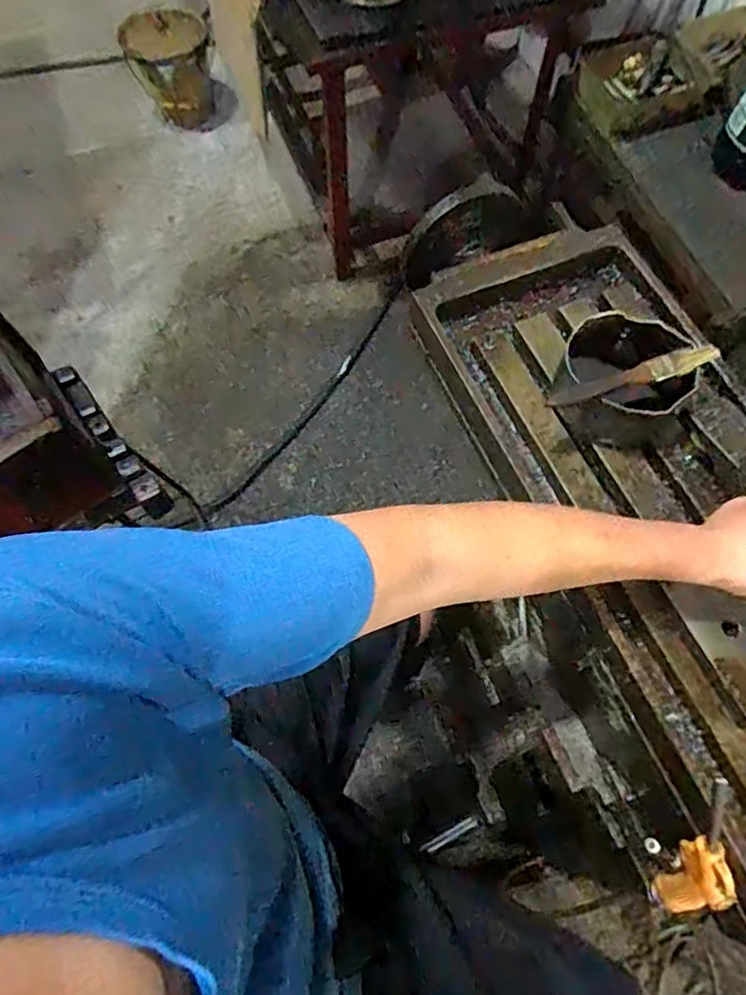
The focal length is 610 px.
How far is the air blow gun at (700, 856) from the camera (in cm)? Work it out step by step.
Edges: (715, 779), (723, 911)
Actual size across the view ≈ 10.0 cm
Size in the image = √((723 - 715)² + (911 - 779)²) = 132 px
Depth = focal length × actual size / size in the image = 610 × 10.0 / 132 = 46.2 cm
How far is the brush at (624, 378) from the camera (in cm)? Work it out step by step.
Edges: (548, 406), (718, 349)
Actual size across the view ≈ 14.9 cm
Size in the image = √((718 - 548)² + (406 - 349)²) = 179 px
Depth = focal length × actual size / size in the image = 610 × 14.9 / 179 = 50.8 cm
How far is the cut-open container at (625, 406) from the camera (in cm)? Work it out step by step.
Edges: (552, 382), (699, 382)
Actual size across the view ≈ 13.0 cm
Size in the image = 699 - 552 = 147 px
Depth = focal length × actual size / size in the image = 610 × 13.0 / 147 = 53.9 cm
